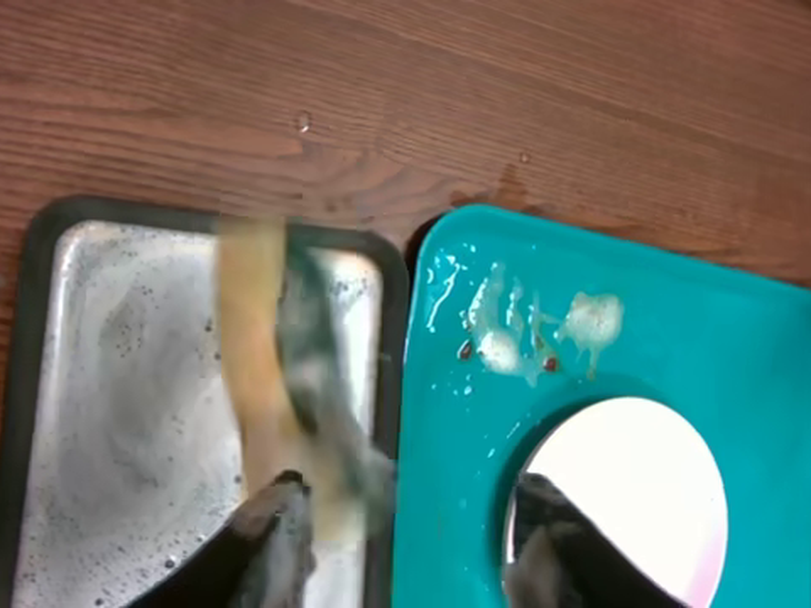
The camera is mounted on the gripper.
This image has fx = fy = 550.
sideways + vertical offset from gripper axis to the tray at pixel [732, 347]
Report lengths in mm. right: 261 millimetres and down: 154 millimetres
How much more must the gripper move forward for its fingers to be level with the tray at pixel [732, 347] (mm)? 315 millimetres
